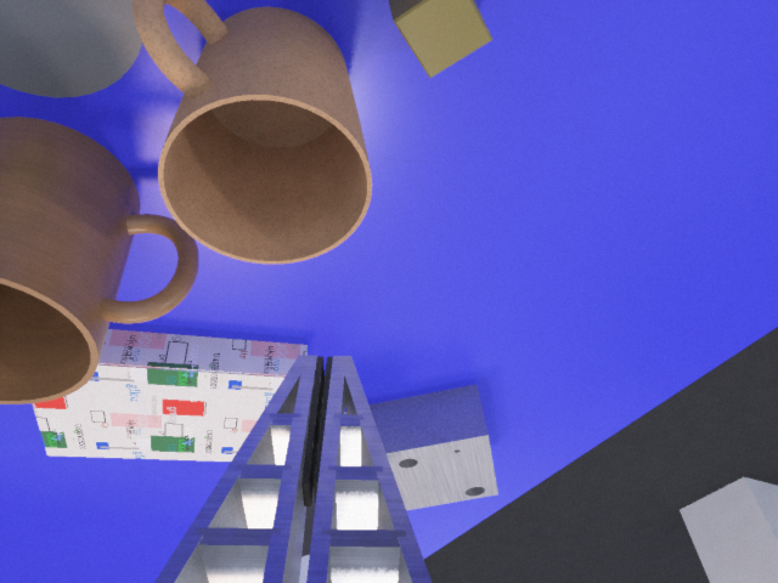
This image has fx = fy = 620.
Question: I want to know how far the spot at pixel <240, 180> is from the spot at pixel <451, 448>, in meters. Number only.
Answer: 0.277

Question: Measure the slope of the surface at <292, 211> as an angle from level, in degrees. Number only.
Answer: 86

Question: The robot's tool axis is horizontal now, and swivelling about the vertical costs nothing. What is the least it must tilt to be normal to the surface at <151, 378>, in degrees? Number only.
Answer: 90

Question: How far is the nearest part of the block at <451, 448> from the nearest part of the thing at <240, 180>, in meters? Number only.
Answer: 0.247

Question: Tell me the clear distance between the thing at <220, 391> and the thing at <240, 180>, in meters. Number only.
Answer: 0.158

